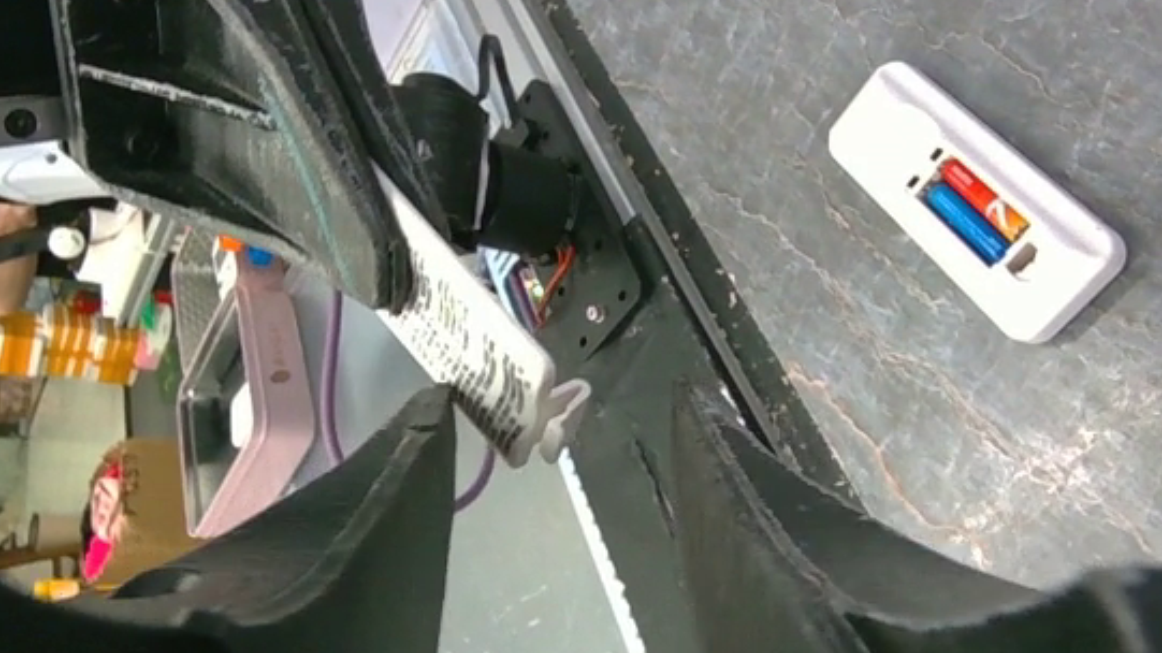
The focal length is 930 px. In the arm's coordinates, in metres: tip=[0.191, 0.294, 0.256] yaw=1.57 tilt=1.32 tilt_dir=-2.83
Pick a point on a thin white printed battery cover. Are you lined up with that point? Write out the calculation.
Thin white printed battery cover: at (471, 325)
Spot straight below the gripper: (1153, 485)
Gap right in the image: about 0.001 m
Gap up in the image: about 0.010 m
Image right, in the arm's axes = (cos(yaw), sin(yaw)) = (cos(1.57), sin(1.57)) = (0.001, 1.000)
Image up, in the arm's axes = (-sin(yaw), cos(yaw)) = (-1.000, 0.001)
Move = gap right * image right + gap up * image up = 0.001 * (0.001, 1.000) + 0.010 * (-1.000, 0.001) = (-0.010, 0.001) m
New position = tip + move = (0.191, 0.294) + (-0.010, 0.001) = (0.181, 0.295) m
Length of the move = sqrt((-0.010)^2 + 0.001^2) = 0.010 m
Lined up (within 0.02 m)? 0.010 < 0.02, so yes
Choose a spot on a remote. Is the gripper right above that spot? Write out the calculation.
Remote: at (1062, 263)
Spot straight below the gripper: (1153, 485)
Gap right in the image: about -0.009 m
Gap up in the image: about 0.075 m
Image right, in the arm's axes = (cos(yaw), sin(yaw)) = (cos(1.57), sin(1.57)) = (0.001, 1.000)
Image up, in the arm's axes = (-sin(yaw), cos(yaw)) = (-1.000, 0.001)
Move = gap right * image right + gap up * image up = -0.009 * (0.001, 1.000) + 0.075 * (-1.000, 0.001) = (-0.075, -0.009) m
New position = tip + move = (0.191, 0.294) + (-0.075, -0.009) = (0.116, 0.285) m
Length of the move = sqrt((-0.075)^2 + (-0.009)^2) = 0.076 m
Lined up (within 0.02 m)? 0.076 >= 0.02, so no
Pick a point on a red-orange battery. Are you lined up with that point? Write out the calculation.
Red-orange battery: at (980, 200)
Spot straight below the gripper: (1153, 485)
Gap right in the image: about -0.035 m
Gap up in the image: about 0.106 m
Image right, in the arm's axes = (cos(yaw), sin(yaw)) = (cos(1.57), sin(1.57)) = (0.001, 1.000)
Image up, in the arm's axes = (-sin(yaw), cos(yaw)) = (-1.000, 0.001)
Move = gap right * image right + gap up * image up = -0.035 * (0.001, 1.000) + 0.106 * (-1.000, 0.001) = (-0.106, -0.035) m
New position = tip + move = (0.191, 0.294) + (-0.106, -0.035) = (0.085, 0.259) m
Length of the move = sqrt((-0.106)^2 + (-0.035)^2) = 0.112 m
Lined up (within 0.02 m)? 0.112 >= 0.02, so no
